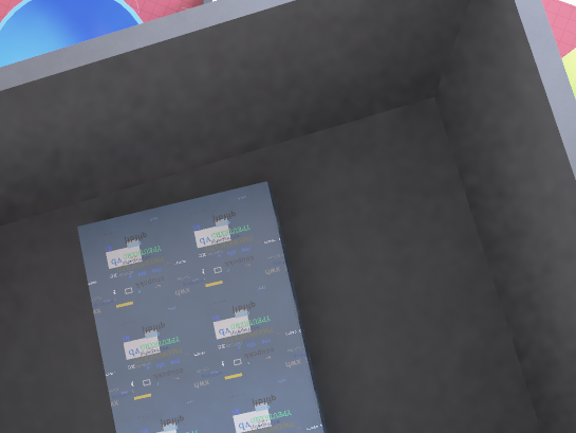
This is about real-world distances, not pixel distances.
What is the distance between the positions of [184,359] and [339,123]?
0.183m

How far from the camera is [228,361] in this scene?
1.563 feet

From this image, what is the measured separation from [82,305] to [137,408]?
3.42 inches

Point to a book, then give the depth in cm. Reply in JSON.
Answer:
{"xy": [204, 350], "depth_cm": 47.9}

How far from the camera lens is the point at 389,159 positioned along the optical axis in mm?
521

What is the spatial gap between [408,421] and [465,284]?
0.095m

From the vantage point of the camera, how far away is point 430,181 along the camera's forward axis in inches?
20.35

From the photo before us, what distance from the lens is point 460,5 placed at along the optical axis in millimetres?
371

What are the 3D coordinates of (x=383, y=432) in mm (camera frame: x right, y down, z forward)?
(60, 137, 498)

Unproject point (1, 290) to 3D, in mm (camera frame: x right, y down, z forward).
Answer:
(-194, 50, 530)

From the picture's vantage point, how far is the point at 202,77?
1.206 ft

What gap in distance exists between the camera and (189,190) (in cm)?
52.9

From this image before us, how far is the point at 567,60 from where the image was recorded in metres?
0.469

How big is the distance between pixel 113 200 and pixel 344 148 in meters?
0.159

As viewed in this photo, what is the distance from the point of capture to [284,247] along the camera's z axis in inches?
20.18
